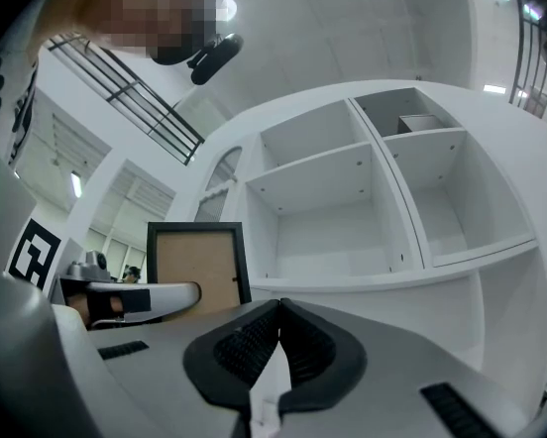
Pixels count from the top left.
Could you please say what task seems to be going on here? A gripper seems to be holding a thin white item near a mostly empty white shelving unit, perhaps to handle or place it.
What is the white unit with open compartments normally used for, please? Storing or displaying things
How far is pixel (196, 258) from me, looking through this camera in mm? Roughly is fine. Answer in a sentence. Measured from the camera, pixel (196, 258) is 156 mm away.
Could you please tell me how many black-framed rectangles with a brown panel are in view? Just one
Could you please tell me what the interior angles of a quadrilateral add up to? The interior angles of a quadrilateral add up to 360 degrees.
